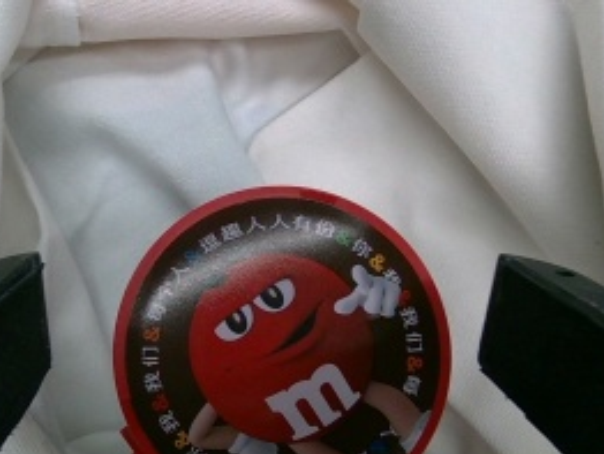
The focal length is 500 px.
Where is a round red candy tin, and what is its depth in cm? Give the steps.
Position in the image: (282, 337)
Endpoints: (116, 356), (448, 356)
Size in pixels = 448 - 116 = 332 px
Real size: about 6.3 cm
Depth = focal length * real size / size in pixels = 500 * 6.3 / 332 = 9.5 cm
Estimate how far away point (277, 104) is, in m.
0.182
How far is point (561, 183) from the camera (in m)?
0.144
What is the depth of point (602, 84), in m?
0.132
